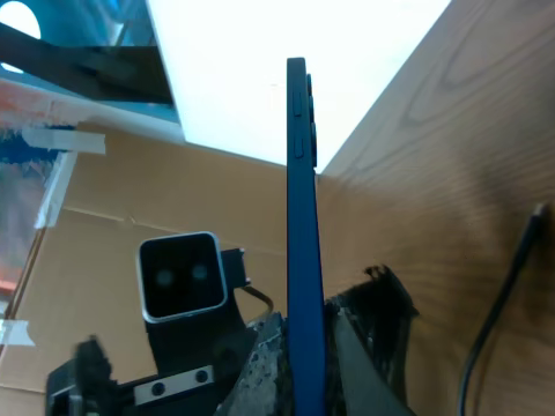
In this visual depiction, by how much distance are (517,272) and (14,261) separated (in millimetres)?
978

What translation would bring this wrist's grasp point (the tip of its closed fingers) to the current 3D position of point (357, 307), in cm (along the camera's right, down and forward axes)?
(2.7, 0.5, 5.2)

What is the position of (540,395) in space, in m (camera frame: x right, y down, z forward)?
(0.127, 0.091, 0.174)

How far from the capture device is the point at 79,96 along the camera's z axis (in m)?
0.945

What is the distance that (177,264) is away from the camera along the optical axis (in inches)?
8.15

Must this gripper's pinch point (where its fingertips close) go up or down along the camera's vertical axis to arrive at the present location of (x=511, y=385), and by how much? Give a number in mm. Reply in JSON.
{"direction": "down", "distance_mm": 60}

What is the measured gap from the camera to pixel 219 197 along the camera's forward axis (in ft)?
3.068

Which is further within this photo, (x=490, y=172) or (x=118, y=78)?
(x=118, y=78)

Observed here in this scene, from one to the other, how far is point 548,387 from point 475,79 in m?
0.234

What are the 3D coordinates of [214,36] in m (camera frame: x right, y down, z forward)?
(-0.088, -0.243, 0.532)

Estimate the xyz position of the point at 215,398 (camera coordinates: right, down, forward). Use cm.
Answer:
(-2.8, 8.8, 17.5)

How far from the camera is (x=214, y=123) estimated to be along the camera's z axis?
0.822m

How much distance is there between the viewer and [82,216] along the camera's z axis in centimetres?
89.3

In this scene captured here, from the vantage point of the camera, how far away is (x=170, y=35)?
55.7cm

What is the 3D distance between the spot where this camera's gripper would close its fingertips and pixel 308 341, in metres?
0.021

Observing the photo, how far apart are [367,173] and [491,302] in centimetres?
34.3

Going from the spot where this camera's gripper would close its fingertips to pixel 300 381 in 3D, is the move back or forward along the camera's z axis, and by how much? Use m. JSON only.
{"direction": "back", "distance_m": 0.024}

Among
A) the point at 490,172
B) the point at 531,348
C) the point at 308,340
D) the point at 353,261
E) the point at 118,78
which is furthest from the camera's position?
the point at 118,78

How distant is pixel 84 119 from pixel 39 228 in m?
0.281

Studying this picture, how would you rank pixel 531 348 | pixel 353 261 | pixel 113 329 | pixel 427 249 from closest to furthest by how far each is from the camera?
pixel 531 348, pixel 427 249, pixel 353 261, pixel 113 329

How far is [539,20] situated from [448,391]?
25.3 centimetres

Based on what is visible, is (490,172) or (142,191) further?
(142,191)

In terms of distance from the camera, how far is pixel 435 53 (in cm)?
39.3

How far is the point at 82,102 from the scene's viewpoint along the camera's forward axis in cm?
95.3

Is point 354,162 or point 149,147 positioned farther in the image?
point 149,147

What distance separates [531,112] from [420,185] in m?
0.142

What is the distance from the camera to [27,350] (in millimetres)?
817
